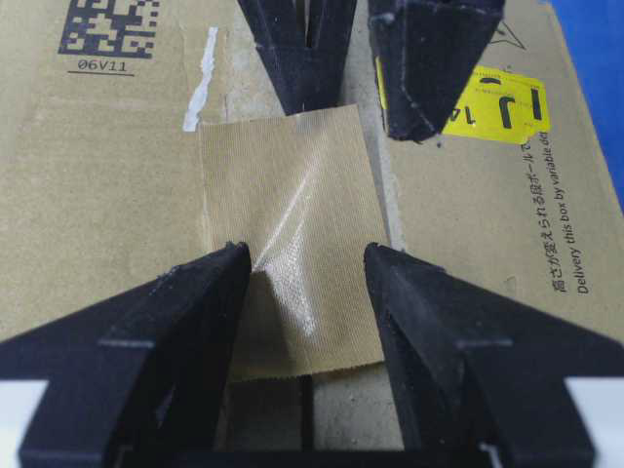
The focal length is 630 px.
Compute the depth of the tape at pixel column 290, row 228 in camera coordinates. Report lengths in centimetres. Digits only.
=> 17.4
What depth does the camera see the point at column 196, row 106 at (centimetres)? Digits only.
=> 19.9
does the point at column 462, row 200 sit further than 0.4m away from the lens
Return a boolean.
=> false
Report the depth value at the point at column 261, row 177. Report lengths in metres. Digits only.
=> 0.182
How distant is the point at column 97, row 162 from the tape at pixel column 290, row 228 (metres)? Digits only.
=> 0.062
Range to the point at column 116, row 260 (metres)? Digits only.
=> 0.173
